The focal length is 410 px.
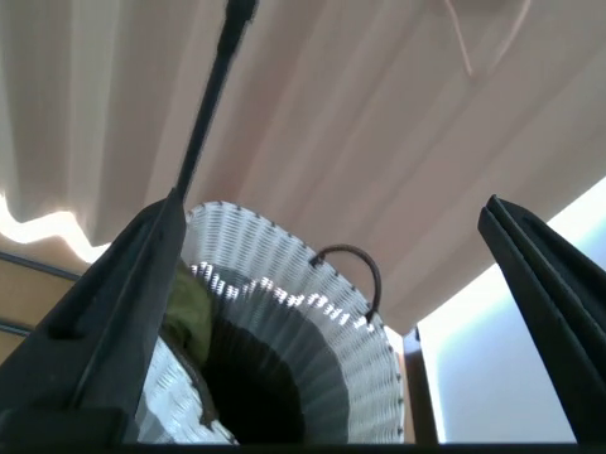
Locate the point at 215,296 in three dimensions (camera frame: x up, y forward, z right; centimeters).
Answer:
(-15.2, 89.3, -18.8)

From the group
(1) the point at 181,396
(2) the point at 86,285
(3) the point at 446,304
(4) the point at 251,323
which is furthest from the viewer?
(3) the point at 446,304

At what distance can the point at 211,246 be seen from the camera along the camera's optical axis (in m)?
0.77

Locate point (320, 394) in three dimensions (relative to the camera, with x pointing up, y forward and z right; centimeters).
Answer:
(-33.7, 82.6, 3.6)

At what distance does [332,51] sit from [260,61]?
12.7 centimetres

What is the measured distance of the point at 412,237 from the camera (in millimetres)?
1047

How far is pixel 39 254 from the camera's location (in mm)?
1000

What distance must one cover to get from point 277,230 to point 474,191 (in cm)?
47.6

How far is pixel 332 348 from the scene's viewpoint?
79.3 centimetres

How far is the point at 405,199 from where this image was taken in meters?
0.95

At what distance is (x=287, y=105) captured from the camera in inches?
31.08

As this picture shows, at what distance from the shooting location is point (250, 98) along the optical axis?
0.78 metres

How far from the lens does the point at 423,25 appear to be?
26.27 inches

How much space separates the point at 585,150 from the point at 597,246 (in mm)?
212

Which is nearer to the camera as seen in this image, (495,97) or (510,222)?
(510,222)

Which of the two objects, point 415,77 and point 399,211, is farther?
point 399,211

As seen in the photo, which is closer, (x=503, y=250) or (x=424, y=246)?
(x=503, y=250)

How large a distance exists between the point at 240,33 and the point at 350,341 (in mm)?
542

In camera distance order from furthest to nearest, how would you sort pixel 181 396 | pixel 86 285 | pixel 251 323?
pixel 251 323
pixel 181 396
pixel 86 285

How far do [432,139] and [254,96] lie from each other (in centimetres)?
36.4

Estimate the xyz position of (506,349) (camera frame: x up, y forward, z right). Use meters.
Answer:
(-0.300, 0.989, 0.498)

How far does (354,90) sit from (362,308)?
39.8 cm

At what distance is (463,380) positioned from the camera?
1.08 m
